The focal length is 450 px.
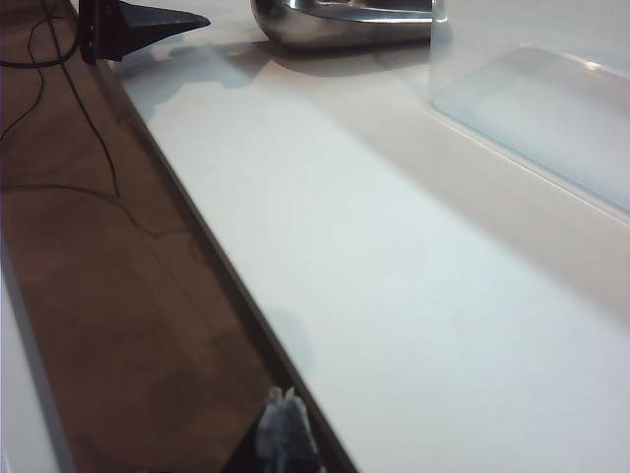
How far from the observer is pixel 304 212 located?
250mm

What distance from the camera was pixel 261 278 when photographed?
0.22m

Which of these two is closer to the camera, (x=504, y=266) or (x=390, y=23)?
(x=504, y=266)

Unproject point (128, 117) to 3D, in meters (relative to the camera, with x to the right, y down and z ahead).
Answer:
(-0.156, -0.095, 0.364)

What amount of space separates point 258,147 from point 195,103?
8.0cm

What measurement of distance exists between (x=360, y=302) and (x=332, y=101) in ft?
0.57

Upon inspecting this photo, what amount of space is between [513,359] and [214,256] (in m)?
0.16

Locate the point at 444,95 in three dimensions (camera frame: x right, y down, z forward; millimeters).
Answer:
(87, -99, 317)

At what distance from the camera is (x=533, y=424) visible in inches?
6.51

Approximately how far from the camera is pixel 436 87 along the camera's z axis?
0.32 m

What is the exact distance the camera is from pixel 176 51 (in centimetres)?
40.1

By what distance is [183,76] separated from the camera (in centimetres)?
36.9

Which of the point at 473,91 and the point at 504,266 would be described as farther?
the point at 473,91

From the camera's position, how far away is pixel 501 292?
0.20 meters

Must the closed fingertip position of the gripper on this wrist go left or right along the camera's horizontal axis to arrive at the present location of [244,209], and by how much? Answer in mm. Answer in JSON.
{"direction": "left", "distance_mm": 35}

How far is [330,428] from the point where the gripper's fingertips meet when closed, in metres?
0.08

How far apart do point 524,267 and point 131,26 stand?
325 millimetres

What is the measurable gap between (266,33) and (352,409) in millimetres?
305

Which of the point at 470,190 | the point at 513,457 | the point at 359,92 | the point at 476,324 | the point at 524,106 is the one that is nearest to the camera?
the point at 513,457

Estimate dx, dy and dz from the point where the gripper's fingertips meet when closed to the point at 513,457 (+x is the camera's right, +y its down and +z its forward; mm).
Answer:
(77, 41, 62)

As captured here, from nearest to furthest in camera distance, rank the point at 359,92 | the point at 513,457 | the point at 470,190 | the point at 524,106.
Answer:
the point at 513,457 < the point at 470,190 < the point at 524,106 < the point at 359,92

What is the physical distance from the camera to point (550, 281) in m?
0.21

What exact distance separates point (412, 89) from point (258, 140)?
0.394 ft

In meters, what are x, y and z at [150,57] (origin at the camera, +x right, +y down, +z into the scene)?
(-0.151, -0.157, 0.398)

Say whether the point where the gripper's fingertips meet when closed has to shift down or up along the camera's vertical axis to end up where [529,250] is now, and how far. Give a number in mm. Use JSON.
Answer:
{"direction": "up", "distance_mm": 30}

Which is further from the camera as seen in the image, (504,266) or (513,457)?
(504,266)

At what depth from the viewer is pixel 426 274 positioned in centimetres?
21.4
